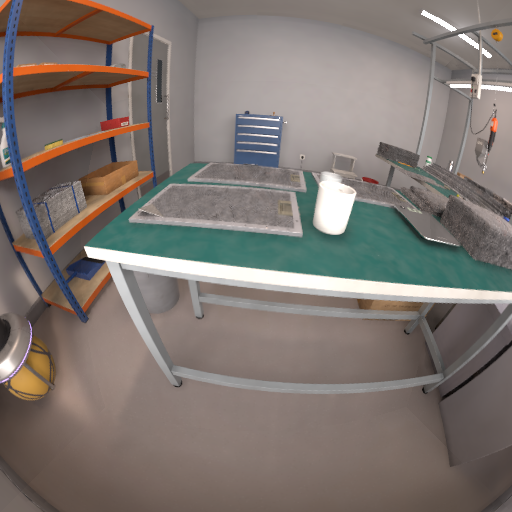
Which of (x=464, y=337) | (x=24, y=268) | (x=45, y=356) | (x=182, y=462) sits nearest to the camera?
(x=182, y=462)

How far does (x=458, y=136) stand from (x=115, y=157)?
15.884ft

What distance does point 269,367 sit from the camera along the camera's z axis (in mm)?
963

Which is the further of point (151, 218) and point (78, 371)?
point (78, 371)

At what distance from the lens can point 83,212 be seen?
1.020 m

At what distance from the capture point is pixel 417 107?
8.268 feet

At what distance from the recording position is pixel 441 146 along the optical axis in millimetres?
2753

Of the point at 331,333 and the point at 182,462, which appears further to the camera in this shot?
the point at 331,333

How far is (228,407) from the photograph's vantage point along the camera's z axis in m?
0.789

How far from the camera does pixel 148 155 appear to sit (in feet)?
7.158

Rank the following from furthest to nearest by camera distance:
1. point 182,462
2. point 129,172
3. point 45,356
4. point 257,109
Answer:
point 257,109, point 129,172, point 45,356, point 182,462

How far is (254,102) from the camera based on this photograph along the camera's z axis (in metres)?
2.974

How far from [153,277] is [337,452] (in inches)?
45.16

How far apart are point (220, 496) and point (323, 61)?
4.513 m

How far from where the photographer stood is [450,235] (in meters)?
0.495

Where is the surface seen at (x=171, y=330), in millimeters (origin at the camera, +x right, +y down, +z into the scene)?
(-449, 396, 1084)

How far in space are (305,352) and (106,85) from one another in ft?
7.961

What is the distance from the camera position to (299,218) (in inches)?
19.12

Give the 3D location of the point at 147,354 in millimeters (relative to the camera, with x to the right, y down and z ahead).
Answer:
(-540, 491, 947)

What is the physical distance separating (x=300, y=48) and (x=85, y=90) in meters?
3.078

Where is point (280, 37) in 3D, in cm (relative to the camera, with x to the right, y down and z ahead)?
(37.7, -336.7, 224.5)

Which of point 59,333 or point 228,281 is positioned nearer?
point 228,281

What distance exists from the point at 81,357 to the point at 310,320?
1.299 m
